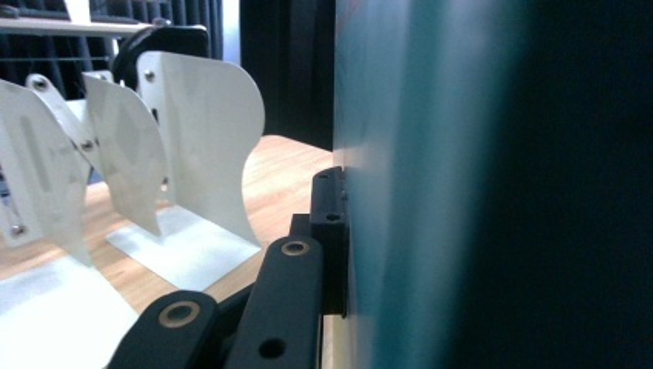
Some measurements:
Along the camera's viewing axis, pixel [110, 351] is 22.3 cm out.
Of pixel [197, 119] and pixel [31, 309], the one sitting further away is pixel [197, 119].
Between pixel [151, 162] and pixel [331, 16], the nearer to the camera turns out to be pixel [151, 162].
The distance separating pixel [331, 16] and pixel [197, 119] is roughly 122.5 cm.
